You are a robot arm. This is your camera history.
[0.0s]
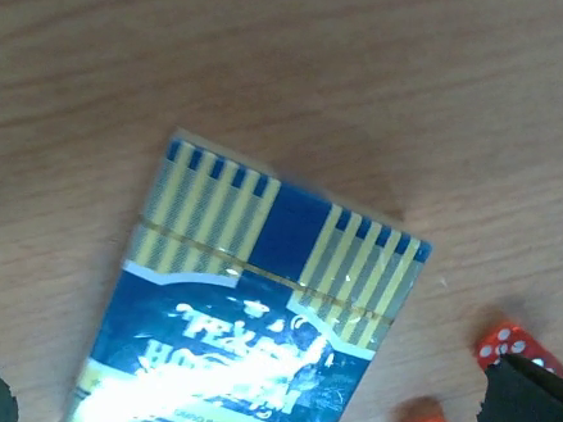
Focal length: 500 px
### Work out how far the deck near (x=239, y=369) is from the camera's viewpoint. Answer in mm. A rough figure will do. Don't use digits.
one hundred nineteen millimetres

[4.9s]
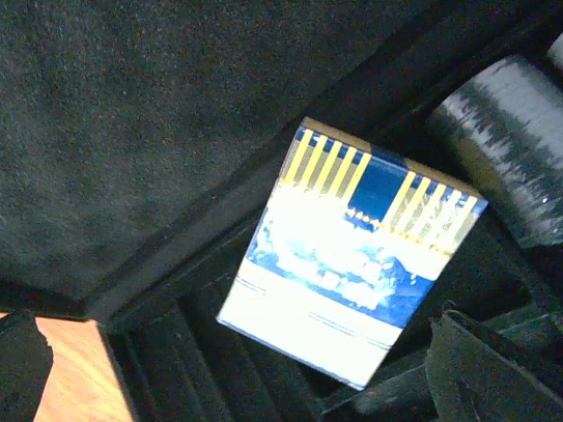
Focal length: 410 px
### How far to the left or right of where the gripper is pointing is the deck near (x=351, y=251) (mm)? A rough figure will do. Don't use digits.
forty millimetres to the right

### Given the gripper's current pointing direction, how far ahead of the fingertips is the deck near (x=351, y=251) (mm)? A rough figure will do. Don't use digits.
forty-eight millimetres

